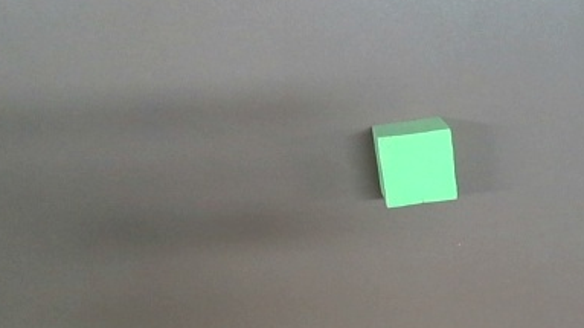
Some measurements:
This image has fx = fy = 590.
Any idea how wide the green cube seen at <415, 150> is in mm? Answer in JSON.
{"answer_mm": 60}
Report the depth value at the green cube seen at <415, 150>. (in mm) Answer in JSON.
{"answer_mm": 475}
